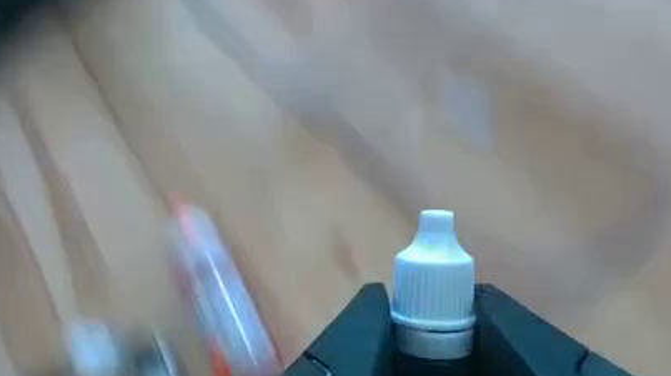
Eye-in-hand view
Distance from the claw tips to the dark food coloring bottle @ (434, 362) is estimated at 0.020 m.
